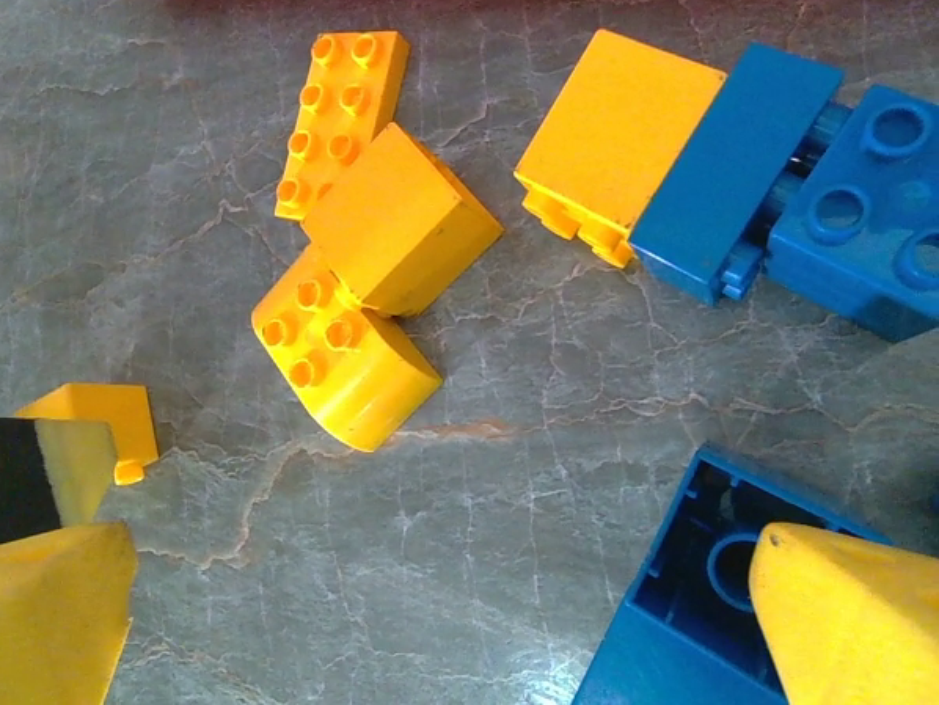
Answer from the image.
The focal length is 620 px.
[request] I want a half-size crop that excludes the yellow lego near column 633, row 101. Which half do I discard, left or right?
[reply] right
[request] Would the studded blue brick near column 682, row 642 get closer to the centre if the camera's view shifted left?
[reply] no
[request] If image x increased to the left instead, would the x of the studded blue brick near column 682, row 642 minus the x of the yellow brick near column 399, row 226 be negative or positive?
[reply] negative
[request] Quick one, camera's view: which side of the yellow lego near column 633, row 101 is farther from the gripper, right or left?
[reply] right
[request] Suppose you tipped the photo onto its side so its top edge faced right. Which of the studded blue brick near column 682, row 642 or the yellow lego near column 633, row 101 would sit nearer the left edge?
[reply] the studded blue brick
